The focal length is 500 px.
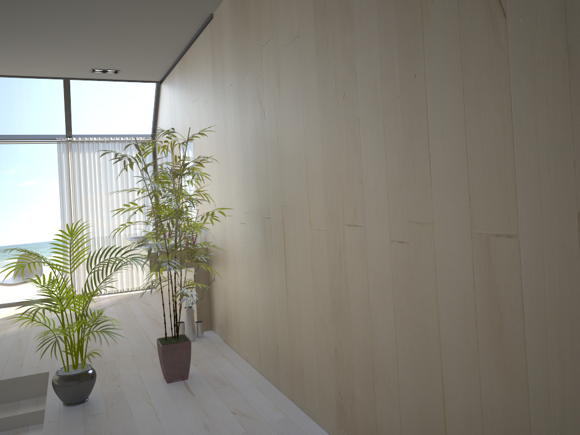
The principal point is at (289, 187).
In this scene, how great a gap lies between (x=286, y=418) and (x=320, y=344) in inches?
20.0

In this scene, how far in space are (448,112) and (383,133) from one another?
38 cm

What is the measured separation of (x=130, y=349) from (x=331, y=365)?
234 centimetres

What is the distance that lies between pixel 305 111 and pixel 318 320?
3.61 feet

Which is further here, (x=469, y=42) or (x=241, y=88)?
(x=241, y=88)

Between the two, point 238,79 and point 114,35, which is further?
point 114,35

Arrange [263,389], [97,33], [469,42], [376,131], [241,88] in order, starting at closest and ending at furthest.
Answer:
[469,42]
[376,131]
[263,389]
[241,88]
[97,33]

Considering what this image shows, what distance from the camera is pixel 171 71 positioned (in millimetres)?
5827

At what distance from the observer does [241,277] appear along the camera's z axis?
3.79m

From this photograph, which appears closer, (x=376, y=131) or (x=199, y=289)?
(x=376, y=131)

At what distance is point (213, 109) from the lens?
14.0ft

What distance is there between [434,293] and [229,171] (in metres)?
2.42

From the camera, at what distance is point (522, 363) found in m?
1.44

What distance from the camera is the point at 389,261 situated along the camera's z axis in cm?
202

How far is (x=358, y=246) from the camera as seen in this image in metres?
2.23

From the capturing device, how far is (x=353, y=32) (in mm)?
2187

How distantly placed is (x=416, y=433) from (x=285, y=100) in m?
1.80

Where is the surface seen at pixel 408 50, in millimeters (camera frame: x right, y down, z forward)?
(437, -503, 1844)

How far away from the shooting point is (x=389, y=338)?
80.5 inches

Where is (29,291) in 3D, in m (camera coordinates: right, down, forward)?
(-8.04, 3.22, 15.46)

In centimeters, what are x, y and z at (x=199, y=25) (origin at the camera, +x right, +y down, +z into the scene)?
(-80, -143, 442)

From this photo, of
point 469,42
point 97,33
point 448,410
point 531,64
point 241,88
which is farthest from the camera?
point 97,33

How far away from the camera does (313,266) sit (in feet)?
8.70
